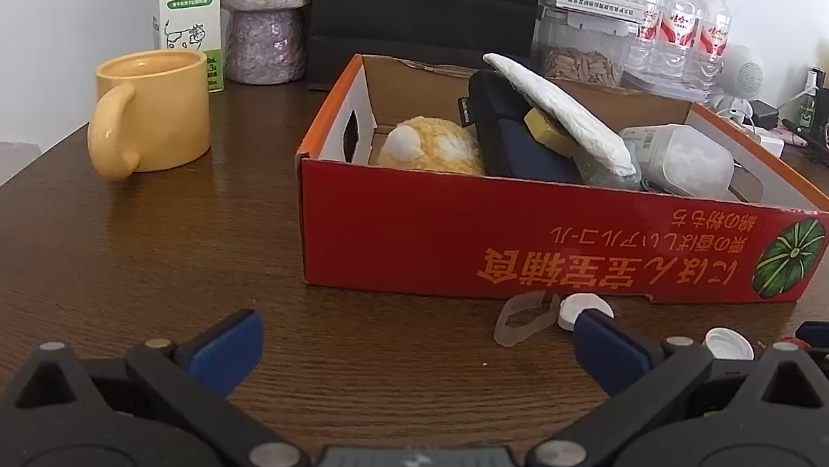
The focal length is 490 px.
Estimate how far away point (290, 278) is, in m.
0.248
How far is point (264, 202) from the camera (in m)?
0.315
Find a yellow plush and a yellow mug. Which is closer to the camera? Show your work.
Yellow plush: pixel (432, 144), depth ≈ 26.6 cm
Yellow mug: pixel (151, 121), depth ≈ 31.7 cm
Compare the depths: 26.6 < 31.7
Answer: yellow plush
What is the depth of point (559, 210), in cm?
21.8
